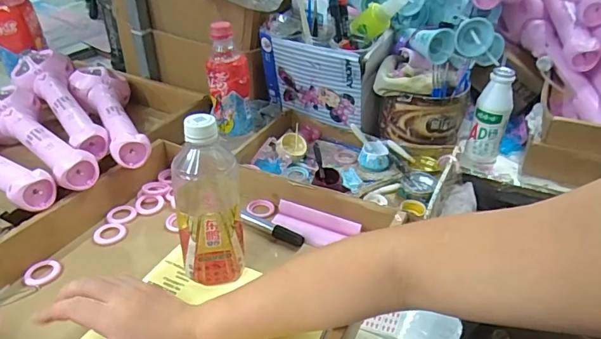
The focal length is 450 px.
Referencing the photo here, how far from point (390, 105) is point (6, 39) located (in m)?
0.743

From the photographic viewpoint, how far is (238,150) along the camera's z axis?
2.218 ft

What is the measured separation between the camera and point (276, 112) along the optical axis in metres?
0.766

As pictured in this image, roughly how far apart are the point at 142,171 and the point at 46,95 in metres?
0.249

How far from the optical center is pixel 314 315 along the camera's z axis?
38.1 cm

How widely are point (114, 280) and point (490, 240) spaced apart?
32.4 cm

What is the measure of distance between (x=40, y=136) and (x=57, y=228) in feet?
0.469

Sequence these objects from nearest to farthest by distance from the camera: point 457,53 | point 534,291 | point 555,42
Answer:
1. point 534,291
2. point 457,53
3. point 555,42

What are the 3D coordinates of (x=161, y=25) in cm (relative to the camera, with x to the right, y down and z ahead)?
(-24.3, -25.1, 78.8)

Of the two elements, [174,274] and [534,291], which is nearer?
[534,291]

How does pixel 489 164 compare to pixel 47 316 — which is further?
pixel 489 164

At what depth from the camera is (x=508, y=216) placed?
303 millimetres

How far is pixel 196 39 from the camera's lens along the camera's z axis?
77.1 cm

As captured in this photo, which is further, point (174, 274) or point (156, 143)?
point (156, 143)

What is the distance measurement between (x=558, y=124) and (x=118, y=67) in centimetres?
83.1

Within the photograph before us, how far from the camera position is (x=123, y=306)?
395 mm

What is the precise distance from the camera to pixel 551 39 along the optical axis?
2.546 feet

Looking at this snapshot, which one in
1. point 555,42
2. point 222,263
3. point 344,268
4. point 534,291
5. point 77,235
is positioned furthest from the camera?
point 555,42

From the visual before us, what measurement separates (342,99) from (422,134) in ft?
0.435

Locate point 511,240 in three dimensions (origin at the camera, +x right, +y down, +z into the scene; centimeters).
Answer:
(13.1, 4.4, 28.0)

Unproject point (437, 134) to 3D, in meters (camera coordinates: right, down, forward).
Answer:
(0.208, -0.052, 0.684)

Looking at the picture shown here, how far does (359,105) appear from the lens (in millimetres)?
692

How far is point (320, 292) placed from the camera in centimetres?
37.6
